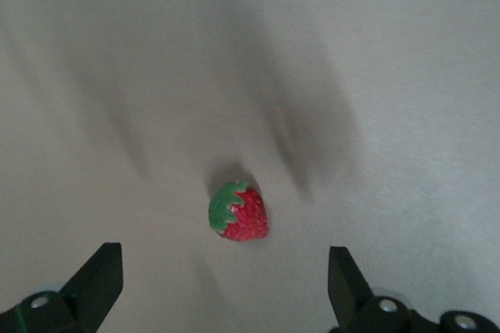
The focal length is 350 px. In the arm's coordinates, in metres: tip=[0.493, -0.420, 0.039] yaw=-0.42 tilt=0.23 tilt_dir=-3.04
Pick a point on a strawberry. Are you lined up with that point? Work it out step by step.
Strawberry: pixel (238, 217)
Where the gripper would land: (236, 242)
Offset right in the picture ≈ 0.001 m
Offset up in the picture ≈ 0.014 m
Picture right, in the arm's axes = (cos(yaw), sin(yaw)) = (cos(-0.42), sin(-0.42)) = (0.913, -0.408)
Picture up, in the arm's axes = (-sin(yaw), cos(yaw)) = (0.408, 0.913)
Move = offset right × picture right + offset up × picture up = 0.001 × (0.913, -0.408) + 0.014 × (0.408, 0.913) = (0.007, 0.012) m
Target = tip + move = (0.493, -0.420) + (0.007, 0.012) = (0.500, -0.408) m
Length of the move = √(0.007² + 0.012²) = 0.014 m
Lined up (within 0.02 m)? 0.014 < 0.02, so yes
